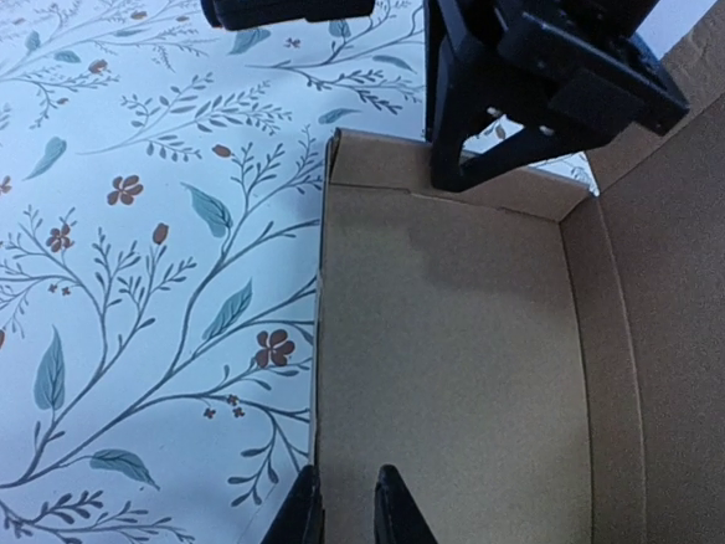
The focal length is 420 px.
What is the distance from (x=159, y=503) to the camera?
12.1 cm

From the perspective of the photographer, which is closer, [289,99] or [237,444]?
[237,444]

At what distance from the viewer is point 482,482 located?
0.487ft

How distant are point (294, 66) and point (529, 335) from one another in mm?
186

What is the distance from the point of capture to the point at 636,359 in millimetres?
149

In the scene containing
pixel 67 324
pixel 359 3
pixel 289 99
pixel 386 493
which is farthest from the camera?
pixel 289 99

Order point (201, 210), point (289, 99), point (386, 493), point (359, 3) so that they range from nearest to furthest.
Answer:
point (386, 493), point (359, 3), point (201, 210), point (289, 99)

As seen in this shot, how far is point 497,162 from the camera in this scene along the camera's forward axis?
6.24 inches

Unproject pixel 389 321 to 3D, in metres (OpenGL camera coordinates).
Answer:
(0.011, -0.019, -0.167)

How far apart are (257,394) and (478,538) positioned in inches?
4.05

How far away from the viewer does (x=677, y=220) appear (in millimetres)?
135

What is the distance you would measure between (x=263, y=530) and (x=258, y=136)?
0.169 meters

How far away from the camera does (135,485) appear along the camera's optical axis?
12.1 centimetres

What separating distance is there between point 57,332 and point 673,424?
0.239m

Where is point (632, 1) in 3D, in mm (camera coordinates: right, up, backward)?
(76, 75, -85)

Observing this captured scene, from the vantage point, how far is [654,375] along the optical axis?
139 mm

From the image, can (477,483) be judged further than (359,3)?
Yes

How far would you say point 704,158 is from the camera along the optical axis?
0.121 meters

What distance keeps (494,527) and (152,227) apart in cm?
18.5

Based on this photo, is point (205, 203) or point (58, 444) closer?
point (58, 444)

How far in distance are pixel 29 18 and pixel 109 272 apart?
0.723 feet

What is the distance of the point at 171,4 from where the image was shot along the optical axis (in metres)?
0.219

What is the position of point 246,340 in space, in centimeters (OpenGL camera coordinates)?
(-4.3, -2.6, -15.2)
